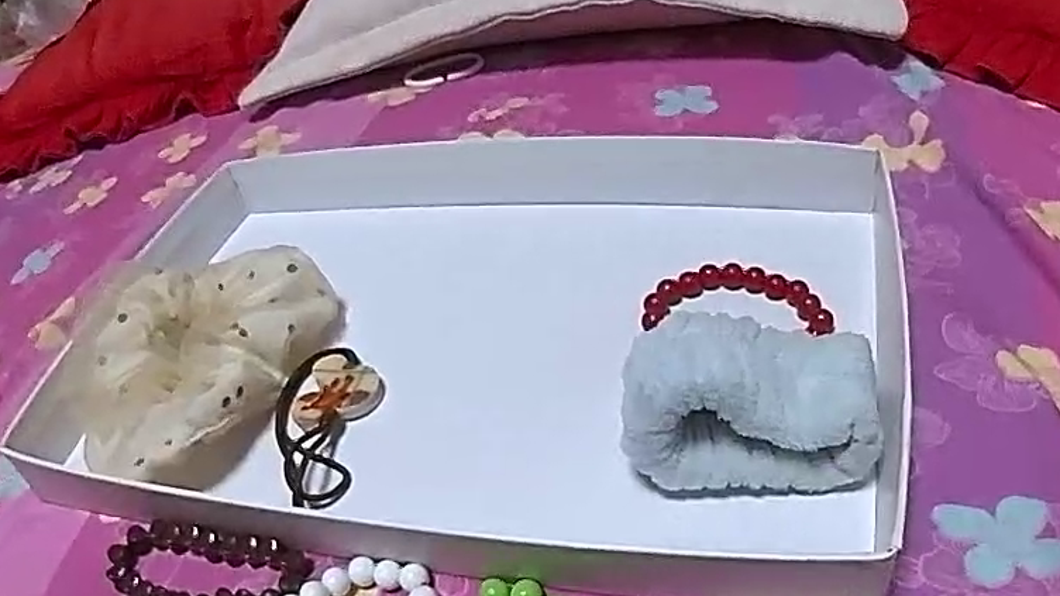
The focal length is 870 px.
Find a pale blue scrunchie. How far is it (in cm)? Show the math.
Pixel: (756, 399)
Opposite edges: (622, 401), (878, 401)
Size in the image = 878 − 622 = 256 px
Physical size ≈ 7.6 cm
Depth = focal length × physical size / size in the image = 870 × 7.6 / 256 = 25.8 cm
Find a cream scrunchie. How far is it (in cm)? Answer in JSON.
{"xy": [190, 372], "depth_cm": 30.5}
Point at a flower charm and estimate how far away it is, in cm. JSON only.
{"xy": [320, 421], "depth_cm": 30.6}
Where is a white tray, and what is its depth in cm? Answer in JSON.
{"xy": [877, 582], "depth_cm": 22.2}
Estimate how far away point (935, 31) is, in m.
0.469
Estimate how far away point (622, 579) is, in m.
0.243
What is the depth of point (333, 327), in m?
0.358
